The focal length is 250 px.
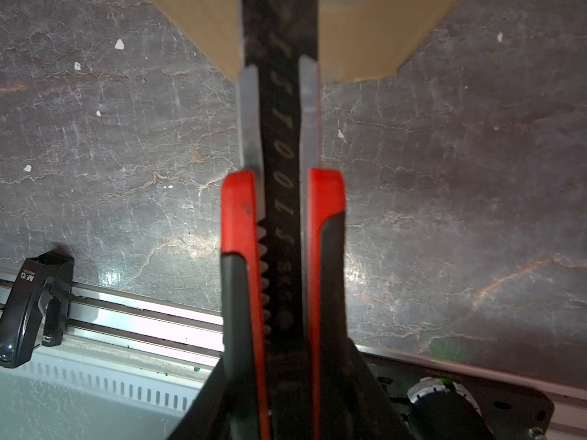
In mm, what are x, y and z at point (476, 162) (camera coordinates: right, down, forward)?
(156, -47, 216)

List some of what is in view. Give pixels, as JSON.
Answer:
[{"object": "utility knife", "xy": [281, 190]}]

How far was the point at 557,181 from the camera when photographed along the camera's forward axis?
21.4 cm

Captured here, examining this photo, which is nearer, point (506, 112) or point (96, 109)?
point (506, 112)

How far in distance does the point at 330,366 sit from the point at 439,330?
236 mm

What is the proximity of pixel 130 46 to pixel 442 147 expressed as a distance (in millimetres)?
293

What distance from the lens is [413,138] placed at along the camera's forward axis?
0.710ft

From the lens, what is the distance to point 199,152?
23.3cm

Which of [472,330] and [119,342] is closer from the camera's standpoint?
[472,330]

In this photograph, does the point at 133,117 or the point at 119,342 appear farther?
the point at 119,342

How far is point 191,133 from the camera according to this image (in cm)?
23.0

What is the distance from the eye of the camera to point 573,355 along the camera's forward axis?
242 mm

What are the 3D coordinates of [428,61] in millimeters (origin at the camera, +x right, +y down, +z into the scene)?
(111, -122, 204)

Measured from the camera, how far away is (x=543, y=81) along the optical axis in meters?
0.201

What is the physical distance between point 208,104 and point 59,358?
1.085 feet

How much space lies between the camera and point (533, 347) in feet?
0.798

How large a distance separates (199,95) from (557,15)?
0.293 metres

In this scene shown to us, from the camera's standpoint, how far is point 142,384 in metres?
0.287
